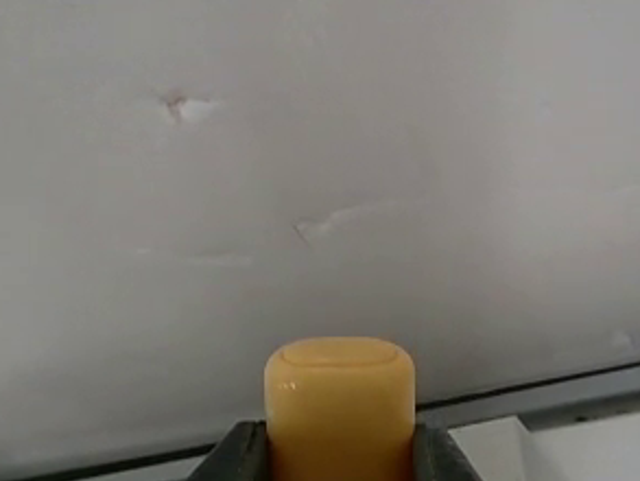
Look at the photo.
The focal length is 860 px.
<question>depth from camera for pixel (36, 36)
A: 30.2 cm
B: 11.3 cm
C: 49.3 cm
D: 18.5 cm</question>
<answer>D</answer>
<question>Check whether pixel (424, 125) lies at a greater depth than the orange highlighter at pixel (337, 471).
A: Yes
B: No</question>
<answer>A</answer>
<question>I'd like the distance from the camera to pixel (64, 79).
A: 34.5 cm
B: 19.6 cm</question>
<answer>B</answer>
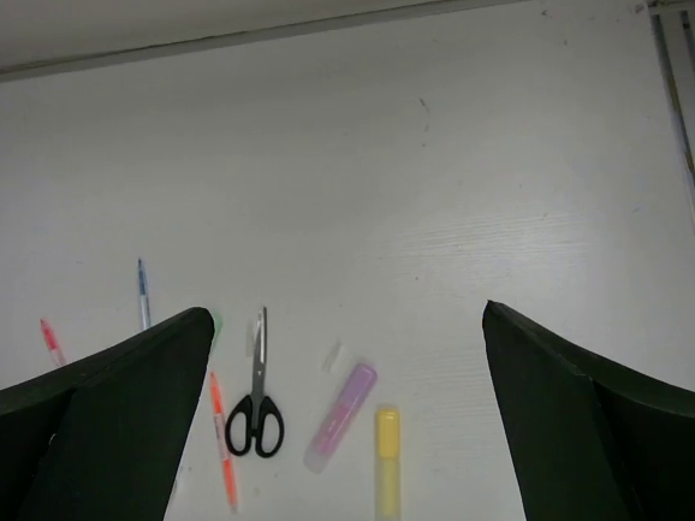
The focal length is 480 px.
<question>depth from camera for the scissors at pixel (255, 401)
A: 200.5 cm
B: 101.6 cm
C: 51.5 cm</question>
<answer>C</answer>
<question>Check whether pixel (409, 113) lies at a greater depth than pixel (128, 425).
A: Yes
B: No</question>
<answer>A</answer>
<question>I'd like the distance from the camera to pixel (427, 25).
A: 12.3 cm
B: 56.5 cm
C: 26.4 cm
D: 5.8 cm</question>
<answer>B</answer>
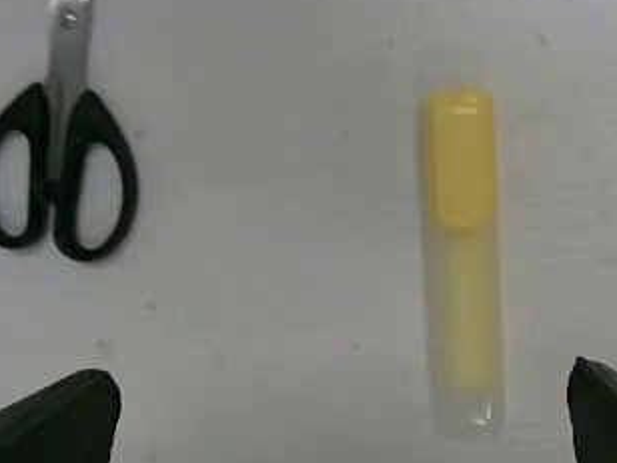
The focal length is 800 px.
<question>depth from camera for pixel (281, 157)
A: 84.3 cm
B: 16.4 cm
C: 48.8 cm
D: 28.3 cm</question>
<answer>D</answer>
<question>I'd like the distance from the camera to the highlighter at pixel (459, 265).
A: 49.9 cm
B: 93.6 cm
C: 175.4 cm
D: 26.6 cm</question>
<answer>D</answer>
